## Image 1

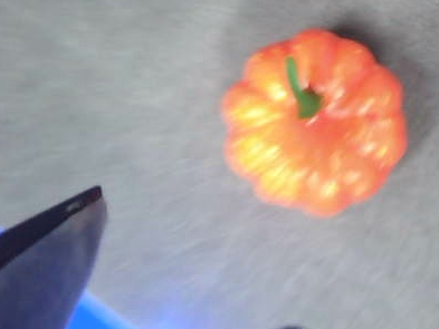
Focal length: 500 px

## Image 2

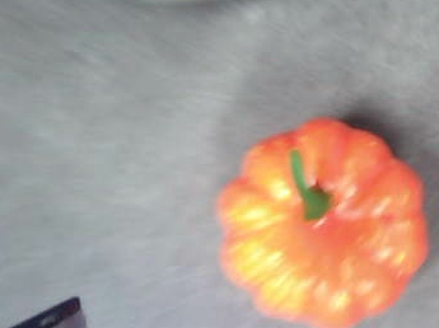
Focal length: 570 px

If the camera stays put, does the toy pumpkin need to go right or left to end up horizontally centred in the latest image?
left

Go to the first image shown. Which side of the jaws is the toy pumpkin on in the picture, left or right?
right

